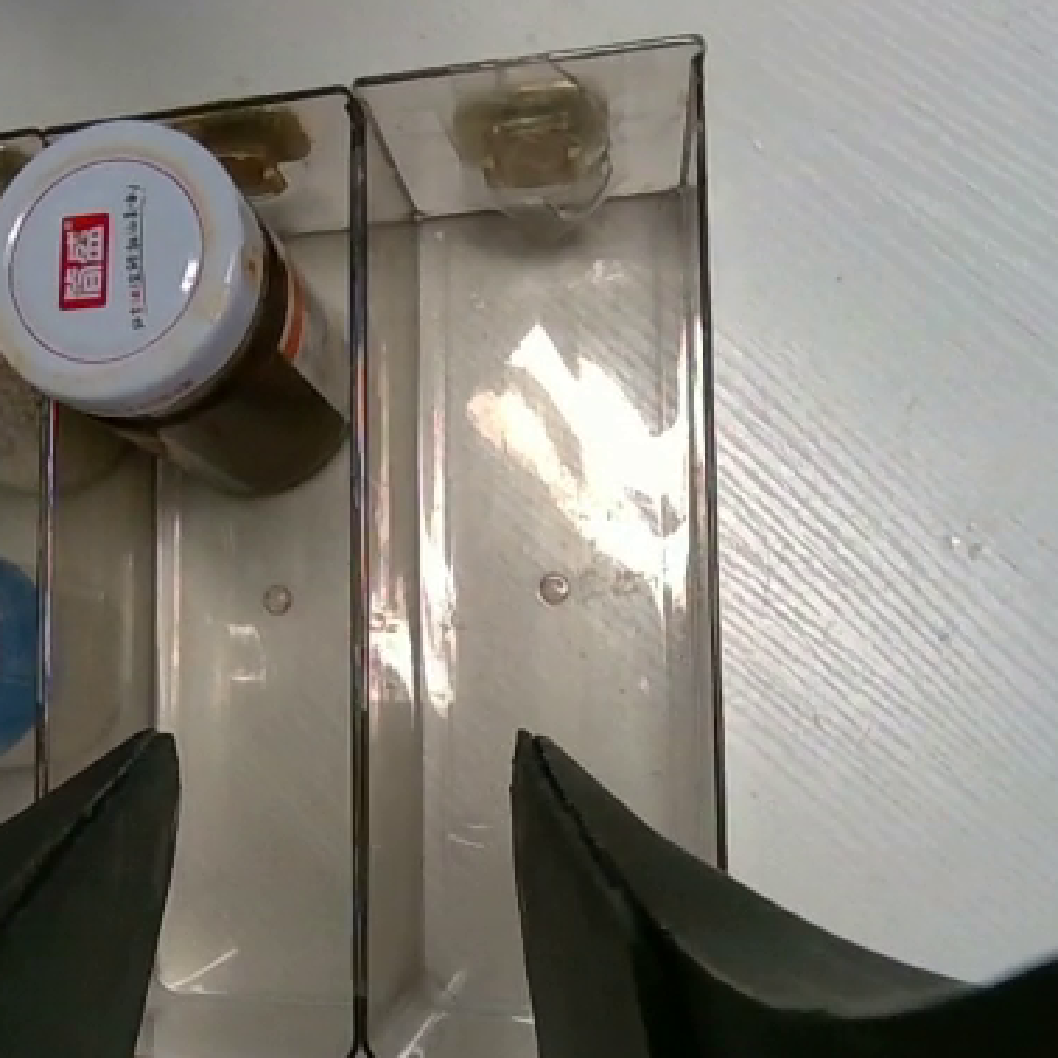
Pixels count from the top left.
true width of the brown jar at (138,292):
5.7 centimetres
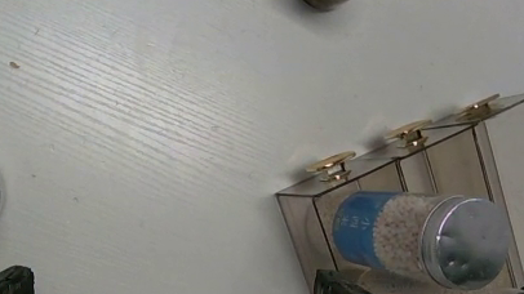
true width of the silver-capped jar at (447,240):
5.4 centimetres
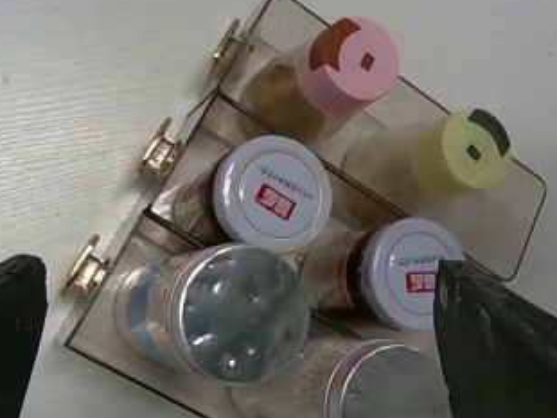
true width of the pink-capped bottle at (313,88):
4.7 centimetres
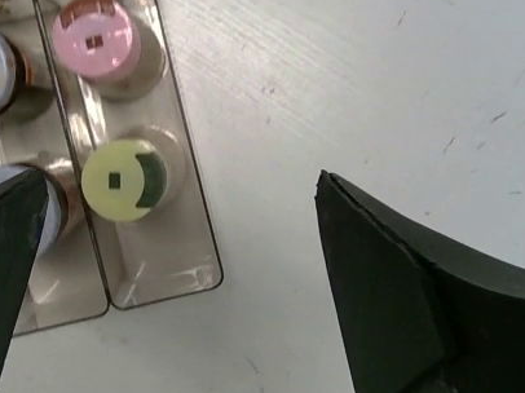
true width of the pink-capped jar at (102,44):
4.5 centimetres
